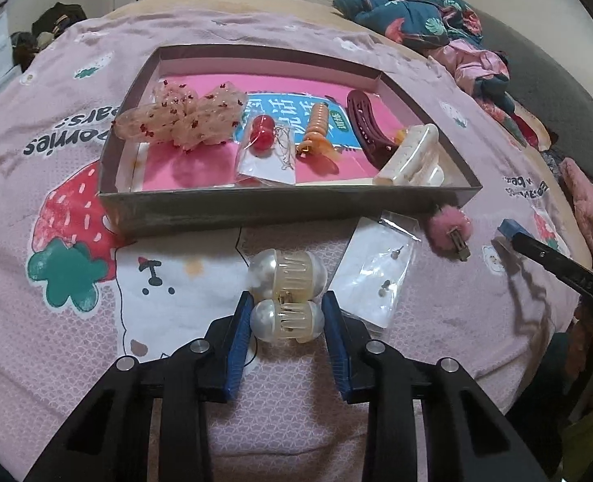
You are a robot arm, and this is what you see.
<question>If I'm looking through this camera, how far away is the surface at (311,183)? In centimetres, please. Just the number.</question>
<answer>17.9</answer>
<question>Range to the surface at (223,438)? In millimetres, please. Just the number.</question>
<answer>83</answer>
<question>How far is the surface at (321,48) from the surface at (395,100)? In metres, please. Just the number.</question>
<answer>0.172</answer>
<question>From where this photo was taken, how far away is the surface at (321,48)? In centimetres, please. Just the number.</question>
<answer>33.5</answer>
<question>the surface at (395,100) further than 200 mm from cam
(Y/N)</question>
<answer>Y</answer>
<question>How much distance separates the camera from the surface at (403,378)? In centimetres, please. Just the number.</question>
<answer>6.3</answer>
